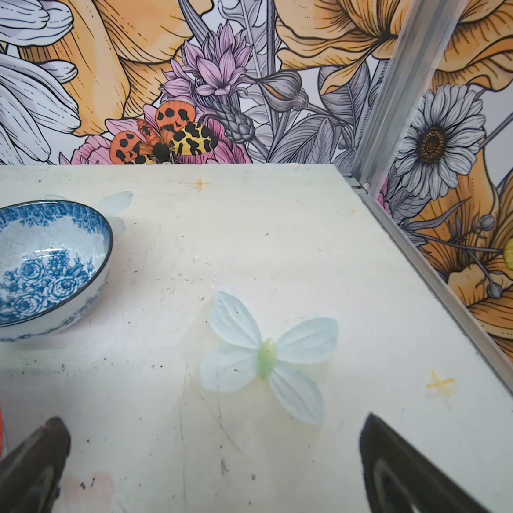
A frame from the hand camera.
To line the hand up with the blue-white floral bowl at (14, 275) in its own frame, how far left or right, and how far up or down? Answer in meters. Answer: 0.159 meters to the left, 0.028 meters down
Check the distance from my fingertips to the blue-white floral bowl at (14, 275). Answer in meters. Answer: 0.222 meters
